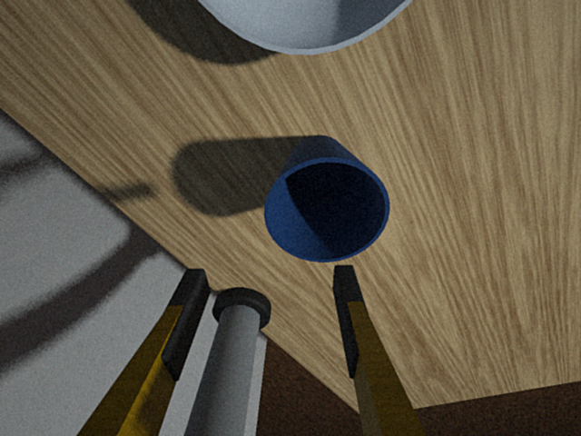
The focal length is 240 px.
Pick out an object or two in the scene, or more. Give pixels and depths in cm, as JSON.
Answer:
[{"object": "cup", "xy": [325, 203], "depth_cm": 24.5}]

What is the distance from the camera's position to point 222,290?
14.46 inches

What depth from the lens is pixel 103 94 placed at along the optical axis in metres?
0.22

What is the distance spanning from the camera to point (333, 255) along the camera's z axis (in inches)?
7.63

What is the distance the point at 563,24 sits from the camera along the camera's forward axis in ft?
0.60

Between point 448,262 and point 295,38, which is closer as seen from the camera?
point 295,38

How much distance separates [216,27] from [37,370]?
61.3 cm

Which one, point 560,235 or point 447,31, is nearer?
point 447,31

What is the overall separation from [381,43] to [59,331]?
69.1cm

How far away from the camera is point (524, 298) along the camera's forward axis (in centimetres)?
35.3

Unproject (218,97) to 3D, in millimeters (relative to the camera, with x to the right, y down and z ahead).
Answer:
(-65, -109, 219)

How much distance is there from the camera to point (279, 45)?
0.15 m

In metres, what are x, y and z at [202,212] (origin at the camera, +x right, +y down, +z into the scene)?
(-0.105, -0.007, 0.289)

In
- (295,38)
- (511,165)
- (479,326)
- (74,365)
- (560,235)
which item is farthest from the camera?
(74,365)

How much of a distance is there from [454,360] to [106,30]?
67.1 cm

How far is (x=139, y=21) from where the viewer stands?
0.625ft

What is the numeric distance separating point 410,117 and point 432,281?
233 mm

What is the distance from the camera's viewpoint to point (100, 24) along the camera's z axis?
0.19 metres
